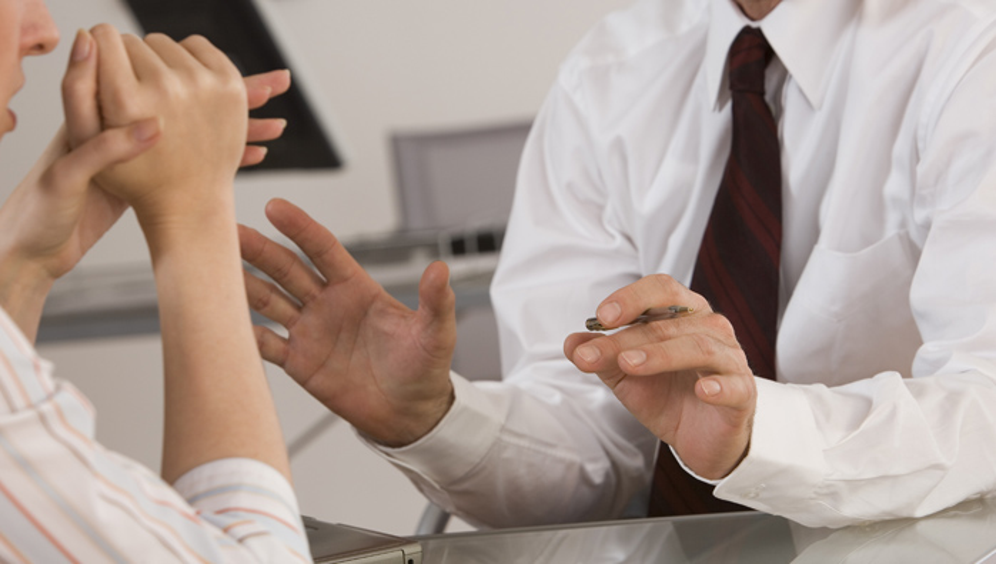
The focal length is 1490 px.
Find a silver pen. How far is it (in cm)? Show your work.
Location: (644, 317)
Opposite edges: (585, 326), (694, 309)
Apparent size = √((694 − 585)² + (326 − 309)²) = 110 px
True size ≈ 7.2 cm
Depth = focal length × true size / apparent size = 1490 × 7.2 / 110 = 97.5 cm
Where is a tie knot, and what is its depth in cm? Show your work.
Location: (749, 60)
Opposite edges: (745, 90), (752, 27)
Apparent size = √((752 − 745)² + (90 − 27)²) = 63 px
True size ≈ 5.6 cm
Depth = focal length × true size / apparent size = 1490 × 5.6 / 63 = 132.4 cm
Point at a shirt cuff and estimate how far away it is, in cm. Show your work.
Location: (778, 456)
Opposite edges: (769, 511), (789, 384)
Apparent size = √((789 − 769)² + (511 − 384)²) = 129 px
True size ≈ 8.8 cm
Depth = focal length × true size / apparent size = 1490 × 8.8 / 129 = 101.6 cm
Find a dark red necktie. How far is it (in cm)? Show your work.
Location: (735, 254)
Opposite edges: (697, 511), (765, 40)
Apparent size = √((765 − 697)² + (511 − 40)²) = 476 px
True size ≈ 40.9 cm
Depth = focal length × true size / apparent size = 1490 × 40.9 / 476 = 128.0 cm
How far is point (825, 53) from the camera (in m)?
1.30
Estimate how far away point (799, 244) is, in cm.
132.4
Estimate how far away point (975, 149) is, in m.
1.16
